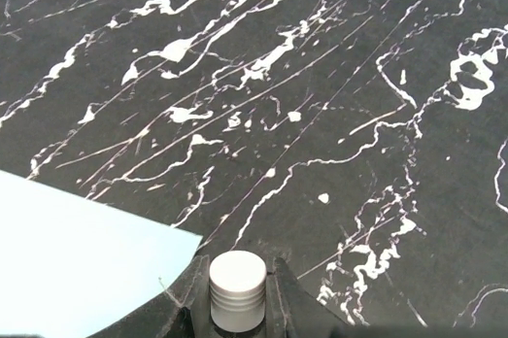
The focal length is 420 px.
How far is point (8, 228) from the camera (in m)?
0.177
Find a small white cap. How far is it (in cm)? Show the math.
Pixel: (237, 266)
Opposite edges: (237, 251), (237, 332)
Apparent span = 332 - 251 = 81 px
Physical span ≈ 2.9 cm
Distance from the camera = focal length · physical span / apparent span = 420 · 2.9 / 81 = 15.0 cm
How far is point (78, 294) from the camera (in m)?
0.162
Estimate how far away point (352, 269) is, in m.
0.169
